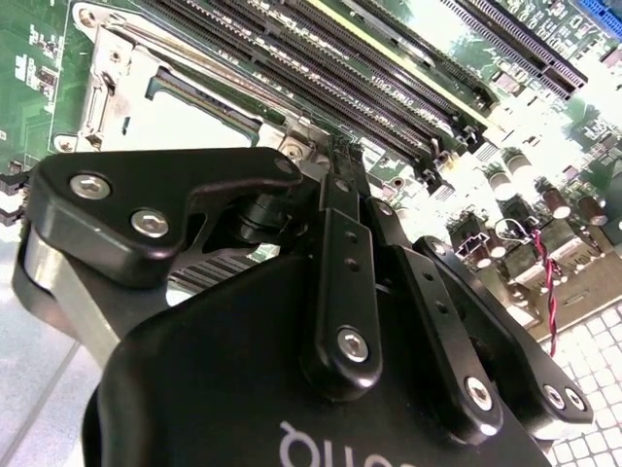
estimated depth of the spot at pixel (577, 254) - 0.160 meters
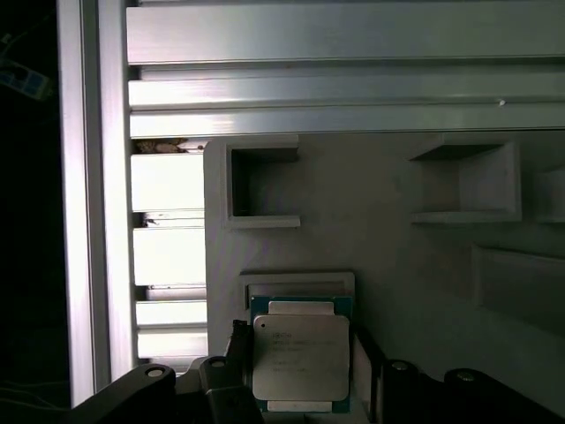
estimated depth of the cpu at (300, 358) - 0.151 meters
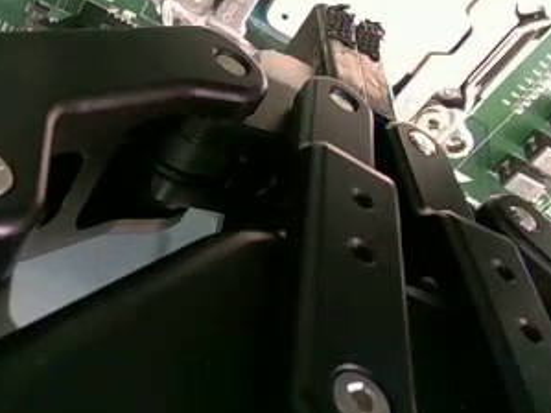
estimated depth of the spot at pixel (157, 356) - 0.072 meters
